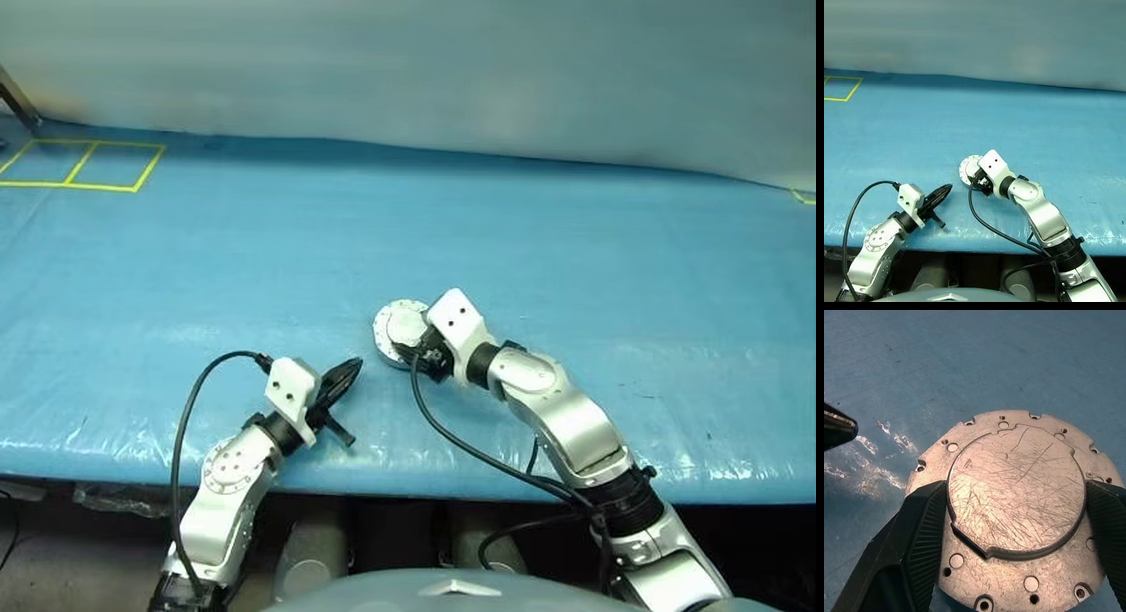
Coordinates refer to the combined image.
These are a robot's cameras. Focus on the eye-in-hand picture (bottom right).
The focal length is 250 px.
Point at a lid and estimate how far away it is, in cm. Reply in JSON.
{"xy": [1016, 492], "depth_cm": 9.7}
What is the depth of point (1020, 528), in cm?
8.9
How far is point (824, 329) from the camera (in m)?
0.219
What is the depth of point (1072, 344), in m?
0.249
